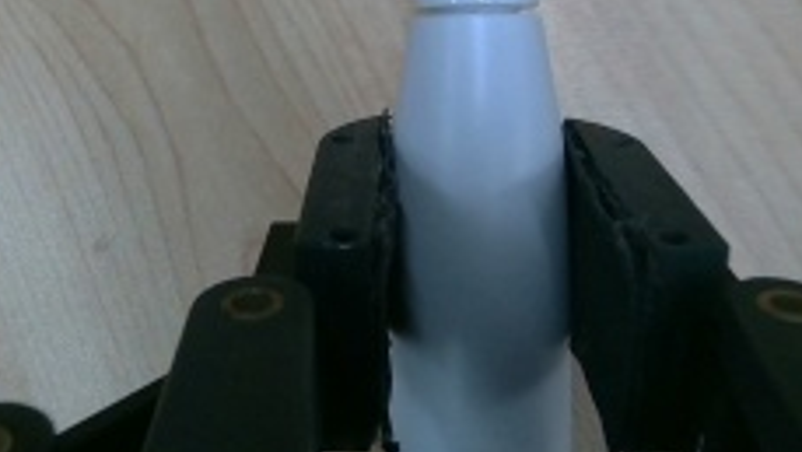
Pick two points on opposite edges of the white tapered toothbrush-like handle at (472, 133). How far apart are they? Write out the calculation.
True size: about 1.9 cm
Edges: (397, 133), (558, 133)
Apparent size = 558 - 397 = 161 px
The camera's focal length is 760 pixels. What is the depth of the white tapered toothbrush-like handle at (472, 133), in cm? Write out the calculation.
Distance from the camera = focal length * true size / apparent size = 760 * 1.9 / 161 = 9.0 cm
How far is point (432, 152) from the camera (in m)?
0.09
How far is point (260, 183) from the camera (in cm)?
13.6
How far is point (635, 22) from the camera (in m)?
0.13
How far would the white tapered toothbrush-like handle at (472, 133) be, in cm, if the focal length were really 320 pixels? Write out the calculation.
Distance from the camera = focal length * true size / apparent size = 320 * 1.9 / 161 = 3.8 cm
